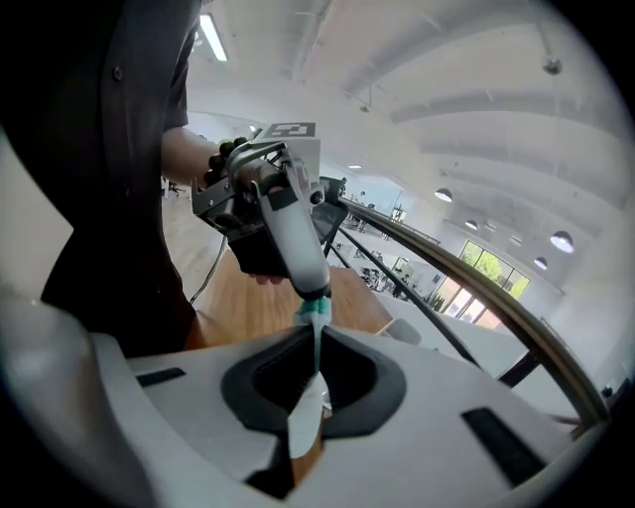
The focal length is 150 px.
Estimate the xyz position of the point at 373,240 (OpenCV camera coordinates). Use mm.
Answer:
(2220, -375, 5599)

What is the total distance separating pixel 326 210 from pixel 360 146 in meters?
4.121

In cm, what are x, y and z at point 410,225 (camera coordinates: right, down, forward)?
(400.9, -104.9, 573.9)

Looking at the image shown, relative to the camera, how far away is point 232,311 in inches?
12.69

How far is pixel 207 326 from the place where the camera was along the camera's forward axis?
259 mm

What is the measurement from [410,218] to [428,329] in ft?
17.204

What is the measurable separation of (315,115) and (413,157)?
3.364 metres

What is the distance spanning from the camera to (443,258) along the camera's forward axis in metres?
0.460

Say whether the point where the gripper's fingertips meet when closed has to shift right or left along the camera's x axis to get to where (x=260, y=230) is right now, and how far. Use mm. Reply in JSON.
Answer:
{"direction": "left", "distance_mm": 50}

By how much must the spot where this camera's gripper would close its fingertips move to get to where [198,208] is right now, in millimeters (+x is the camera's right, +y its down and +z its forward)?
(-106, -93, 12)

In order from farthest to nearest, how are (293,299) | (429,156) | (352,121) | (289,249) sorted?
(429,156), (352,121), (293,299), (289,249)

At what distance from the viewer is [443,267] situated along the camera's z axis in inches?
18.17

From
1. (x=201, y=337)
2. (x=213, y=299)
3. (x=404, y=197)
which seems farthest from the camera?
(x=404, y=197)

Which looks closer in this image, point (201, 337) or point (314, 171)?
point (314, 171)

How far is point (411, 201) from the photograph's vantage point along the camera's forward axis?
5.333 metres

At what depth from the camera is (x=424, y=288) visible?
6.378 m

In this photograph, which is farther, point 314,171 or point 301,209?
point 314,171

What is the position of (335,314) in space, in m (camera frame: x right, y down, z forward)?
(0.059, 0.196, 0.434)

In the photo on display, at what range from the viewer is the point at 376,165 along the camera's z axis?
13.727 feet

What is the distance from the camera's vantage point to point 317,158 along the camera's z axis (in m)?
0.139

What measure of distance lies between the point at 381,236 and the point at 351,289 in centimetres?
571.0

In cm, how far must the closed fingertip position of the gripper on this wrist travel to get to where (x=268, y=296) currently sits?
34.2

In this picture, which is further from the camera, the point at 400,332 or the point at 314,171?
the point at 400,332

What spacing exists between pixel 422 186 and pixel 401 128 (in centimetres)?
230.3

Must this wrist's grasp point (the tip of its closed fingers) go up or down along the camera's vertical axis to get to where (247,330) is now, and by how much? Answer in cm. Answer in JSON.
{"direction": "down", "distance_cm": 12.8}

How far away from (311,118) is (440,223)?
6768 mm

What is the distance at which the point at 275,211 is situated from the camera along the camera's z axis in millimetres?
103
